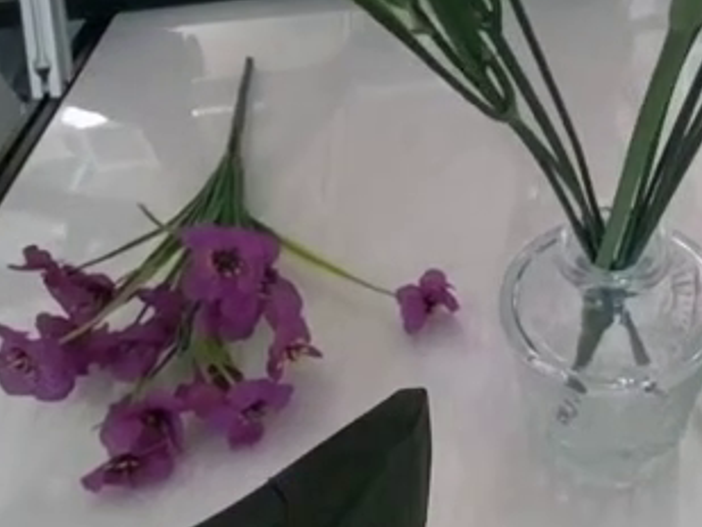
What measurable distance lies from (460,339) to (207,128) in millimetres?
239

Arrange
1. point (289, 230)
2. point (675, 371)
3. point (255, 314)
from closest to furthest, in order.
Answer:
point (675, 371)
point (255, 314)
point (289, 230)

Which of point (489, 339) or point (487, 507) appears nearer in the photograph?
point (487, 507)

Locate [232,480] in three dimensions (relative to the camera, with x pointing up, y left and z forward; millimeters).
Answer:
(-84, 44, 294)

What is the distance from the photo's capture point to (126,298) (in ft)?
1.075

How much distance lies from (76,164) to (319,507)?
0.447 m

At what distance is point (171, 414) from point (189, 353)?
0.111 ft

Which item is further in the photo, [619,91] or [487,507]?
[619,91]

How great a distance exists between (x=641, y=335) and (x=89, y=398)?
0.240 meters

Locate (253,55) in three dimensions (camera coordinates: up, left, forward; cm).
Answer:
(14.2, 6.3, 53.6)

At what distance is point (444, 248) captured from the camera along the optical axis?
0.359 metres

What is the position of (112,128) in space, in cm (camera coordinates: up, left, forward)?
(8.3, 14.4, 50.4)

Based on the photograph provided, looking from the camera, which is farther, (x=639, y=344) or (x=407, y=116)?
(x=407, y=116)

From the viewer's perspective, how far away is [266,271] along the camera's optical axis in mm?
307

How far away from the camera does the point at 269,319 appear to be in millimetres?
311

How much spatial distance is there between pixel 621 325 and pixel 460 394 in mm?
105

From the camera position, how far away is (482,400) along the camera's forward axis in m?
0.291

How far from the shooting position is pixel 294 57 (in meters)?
0.522

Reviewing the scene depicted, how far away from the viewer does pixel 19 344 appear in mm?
271

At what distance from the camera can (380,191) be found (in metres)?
0.401

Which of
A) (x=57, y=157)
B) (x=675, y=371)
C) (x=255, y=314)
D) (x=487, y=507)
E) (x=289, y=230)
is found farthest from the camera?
(x=57, y=157)

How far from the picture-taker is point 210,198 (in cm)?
40.0

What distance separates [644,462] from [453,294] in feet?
0.398
